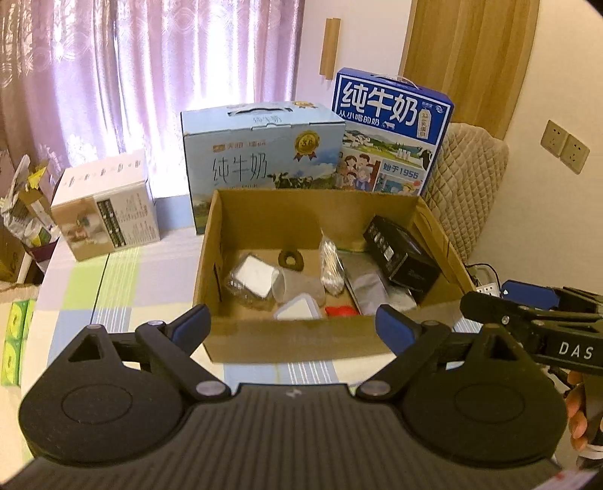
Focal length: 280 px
Operator: How far is the spot at pixel [445, 194] beyond the silver pouch at pixel [367, 284] as seen from the camera? Tell me briefly.
Robot: 290 mm.
Operator: How far is the wrapped white square at pixel [250, 281] beyond the open cardboard box at pixel [294, 339] as seen from the camera? Tell me briefly.
Robot: 105 mm.
Operator: Say which is nearer to the lens: the small white lid at pixel [296, 310] or the spot at pixel [350, 121]. Answer in a sentence.
Robot: The small white lid at pixel [296, 310] sits closer.
